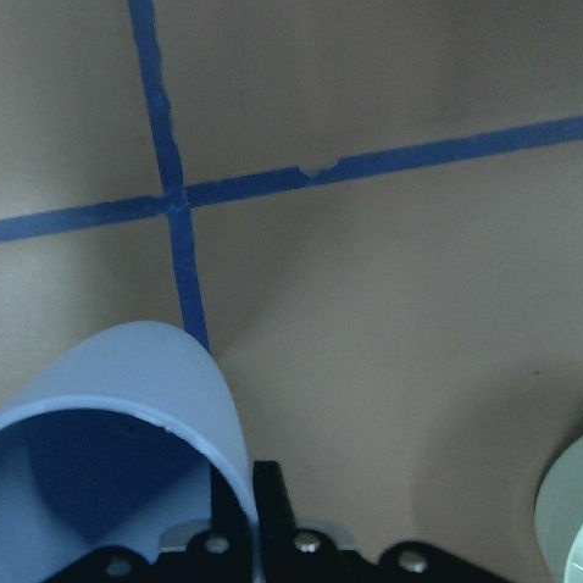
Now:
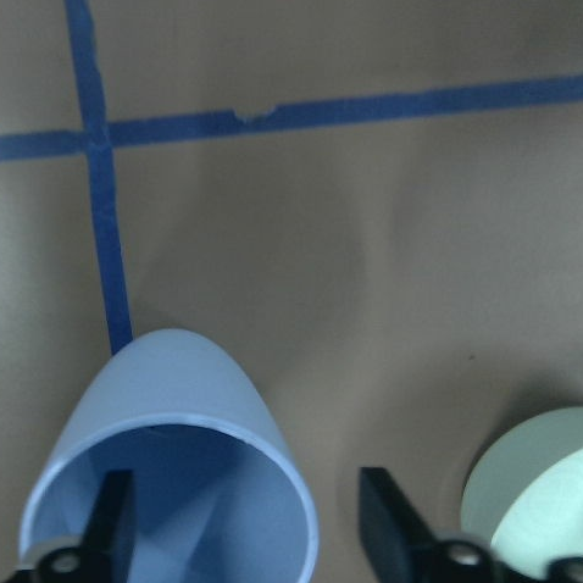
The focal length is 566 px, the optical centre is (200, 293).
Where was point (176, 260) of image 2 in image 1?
[251, 303]
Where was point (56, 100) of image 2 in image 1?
[138, 169]
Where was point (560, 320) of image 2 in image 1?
out of view
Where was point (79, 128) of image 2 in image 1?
[160, 194]
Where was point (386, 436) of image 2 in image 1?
[455, 453]
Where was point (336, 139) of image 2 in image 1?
[394, 185]
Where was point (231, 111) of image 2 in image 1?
[296, 168]
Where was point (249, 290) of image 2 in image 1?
[320, 327]
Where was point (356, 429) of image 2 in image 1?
[427, 449]
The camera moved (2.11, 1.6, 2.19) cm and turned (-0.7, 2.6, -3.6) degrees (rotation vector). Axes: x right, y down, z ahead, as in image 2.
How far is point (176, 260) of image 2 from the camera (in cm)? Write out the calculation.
Same point in image 1: (251, 303)
Lens distortion: small
Without the rotation = (251, 303) rotated by (0.7, -2.6, 3.6) degrees = (225, 298)
Shift in x = 225 − 176 = 49 px
Pixels from centre = 225 − 200 = 25 px
Depth = (focal length × move right − pixels from centre × move ahead) ÷ shift = (566 × 2.11 − 25 × 2.19) ÷ 49 = (1194.26 − 54.75) ÷ 49 = 1139.51 ÷ 49 = 23.3 cm
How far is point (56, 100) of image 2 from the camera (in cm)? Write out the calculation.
Same point in image 1: (138, 169)
Lens distortion: small
Without the rotation = (138, 169) rotated by (0.7, -2.6, 3.6) degrees = (120, 157)
Shift in x = 120 − 56 = 64 px
Pixels from centre = 120 − 200 = -80 px
Depth = (focal length × move right − pixels from centre × move ahead) ÷ shift = (566 × 2.11 − (-80) × 2.19) ÷ 64 = (1194.26 − (-175.2)) ÷ 64 = 1369.46 ÷ 64 = 21.4 cm
